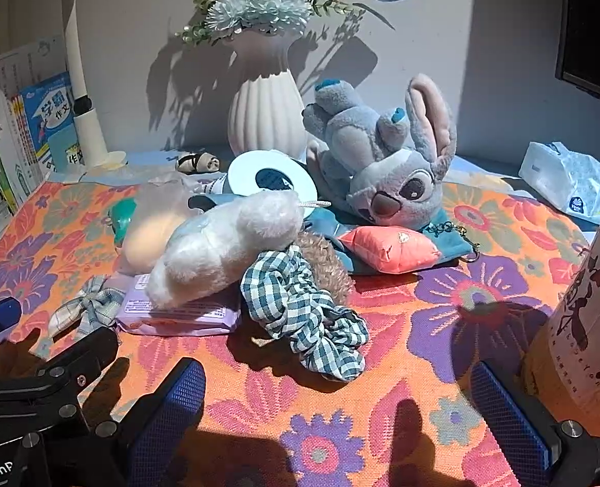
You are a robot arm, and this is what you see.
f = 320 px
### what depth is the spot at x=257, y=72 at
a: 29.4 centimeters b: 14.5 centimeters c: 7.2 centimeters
a

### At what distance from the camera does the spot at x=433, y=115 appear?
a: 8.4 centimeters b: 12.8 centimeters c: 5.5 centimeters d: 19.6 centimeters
d

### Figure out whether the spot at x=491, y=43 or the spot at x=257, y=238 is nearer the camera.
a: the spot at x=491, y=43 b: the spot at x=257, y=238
b

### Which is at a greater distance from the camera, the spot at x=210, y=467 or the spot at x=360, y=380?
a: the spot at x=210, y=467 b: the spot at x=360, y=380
b

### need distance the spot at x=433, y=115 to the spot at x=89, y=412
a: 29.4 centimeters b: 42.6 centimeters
a

